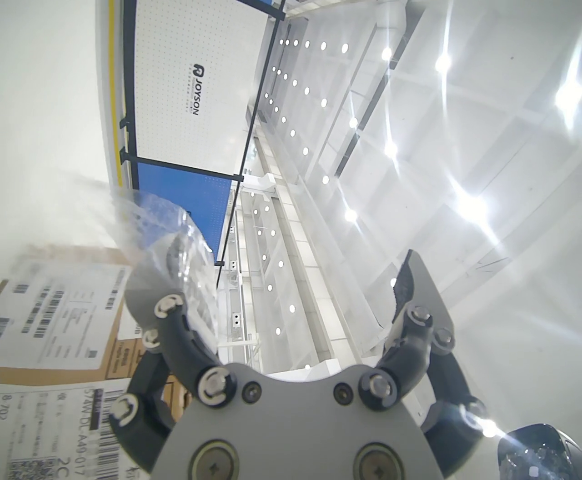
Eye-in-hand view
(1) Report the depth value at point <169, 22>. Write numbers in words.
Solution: one hundred fifty-two centimetres
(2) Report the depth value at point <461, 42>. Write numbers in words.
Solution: four hundred thirty-seven centimetres
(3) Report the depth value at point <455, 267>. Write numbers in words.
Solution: four hundred sixty-three centimetres
